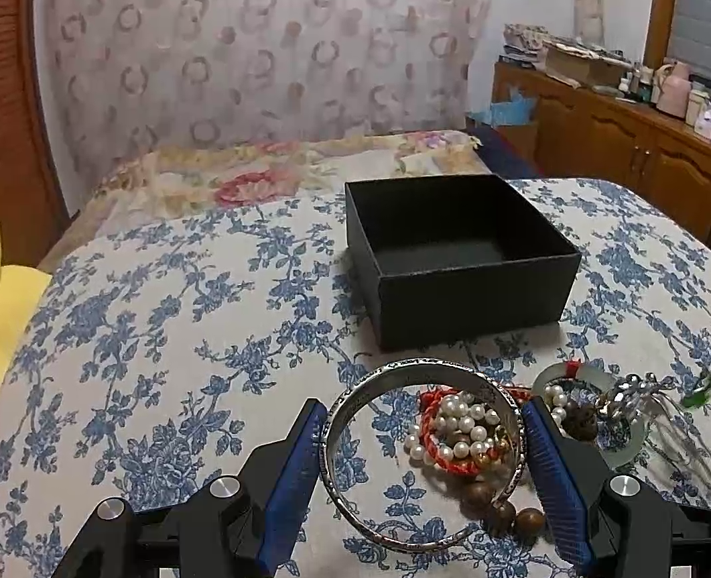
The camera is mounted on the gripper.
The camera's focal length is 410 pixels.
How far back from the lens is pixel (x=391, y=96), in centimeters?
Looks like 203.2cm.
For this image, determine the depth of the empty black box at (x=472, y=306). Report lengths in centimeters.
Looks like 23.1cm.
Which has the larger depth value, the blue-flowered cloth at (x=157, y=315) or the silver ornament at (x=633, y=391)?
The blue-flowered cloth is the farther one.
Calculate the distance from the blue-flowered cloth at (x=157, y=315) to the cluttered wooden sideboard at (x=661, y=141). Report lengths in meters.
approx 1.588m
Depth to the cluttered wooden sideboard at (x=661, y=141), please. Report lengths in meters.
Approximately 1.118m.
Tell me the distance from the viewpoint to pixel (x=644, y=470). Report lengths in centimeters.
Approximately 16.3cm.
